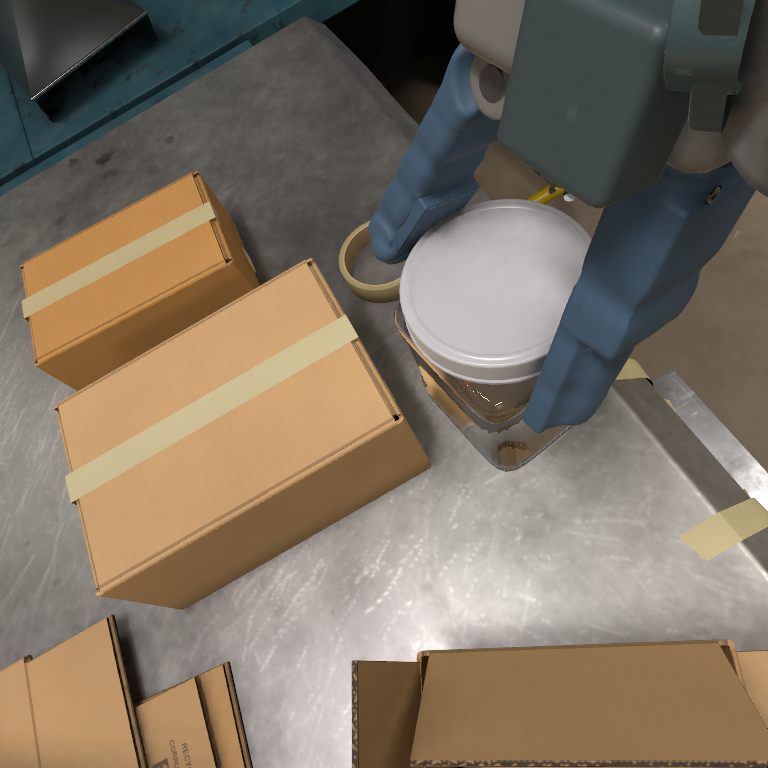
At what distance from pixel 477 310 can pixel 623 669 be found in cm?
21.8

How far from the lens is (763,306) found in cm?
140.2

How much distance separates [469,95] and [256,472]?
31.3 centimetres

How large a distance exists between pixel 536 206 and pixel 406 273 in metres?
0.056

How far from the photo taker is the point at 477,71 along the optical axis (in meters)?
0.175

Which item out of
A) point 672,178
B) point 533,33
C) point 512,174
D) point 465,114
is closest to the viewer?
point 533,33

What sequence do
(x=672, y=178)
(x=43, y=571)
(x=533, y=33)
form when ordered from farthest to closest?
(x=43, y=571)
(x=672, y=178)
(x=533, y=33)

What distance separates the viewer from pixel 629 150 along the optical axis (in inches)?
4.51

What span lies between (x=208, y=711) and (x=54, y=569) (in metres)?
0.214

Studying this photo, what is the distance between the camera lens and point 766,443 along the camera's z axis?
127.8cm

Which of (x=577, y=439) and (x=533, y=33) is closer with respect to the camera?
(x=533, y=33)

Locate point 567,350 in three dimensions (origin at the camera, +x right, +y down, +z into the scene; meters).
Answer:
(0.058, -0.011, 0.192)

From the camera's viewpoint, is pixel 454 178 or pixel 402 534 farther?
pixel 402 534

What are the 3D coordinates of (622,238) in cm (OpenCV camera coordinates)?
(6.0, -3.7, 15.4)

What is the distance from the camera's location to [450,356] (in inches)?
8.53

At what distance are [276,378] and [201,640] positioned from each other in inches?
9.29

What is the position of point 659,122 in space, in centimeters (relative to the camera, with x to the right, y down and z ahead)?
(5.2, -4.9, 11.4)

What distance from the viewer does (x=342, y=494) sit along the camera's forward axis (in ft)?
1.574

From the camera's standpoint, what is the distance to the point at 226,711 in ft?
1.559

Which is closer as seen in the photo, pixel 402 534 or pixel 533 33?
pixel 533 33

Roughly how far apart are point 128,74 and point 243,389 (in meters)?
0.759

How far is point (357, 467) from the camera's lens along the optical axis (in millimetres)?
452

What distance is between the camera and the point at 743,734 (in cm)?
26.4
